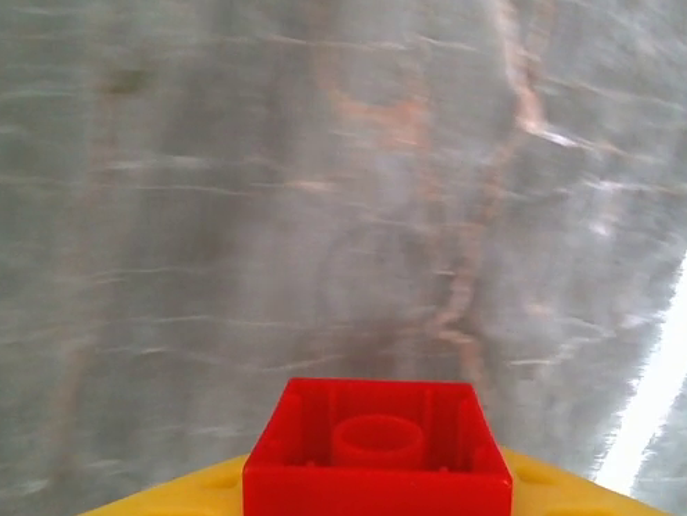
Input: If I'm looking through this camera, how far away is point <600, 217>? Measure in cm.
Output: About 11.3cm.
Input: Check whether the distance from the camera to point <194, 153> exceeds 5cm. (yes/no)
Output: Yes.
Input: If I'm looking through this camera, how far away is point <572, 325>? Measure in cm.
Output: 11.4cm, roughly.
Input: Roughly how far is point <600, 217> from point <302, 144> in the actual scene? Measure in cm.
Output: Looks like 6.6cm.
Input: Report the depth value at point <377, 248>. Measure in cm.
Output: I'd estimate 12.1cm.
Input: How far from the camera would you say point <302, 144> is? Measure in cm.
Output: 12.3cm.
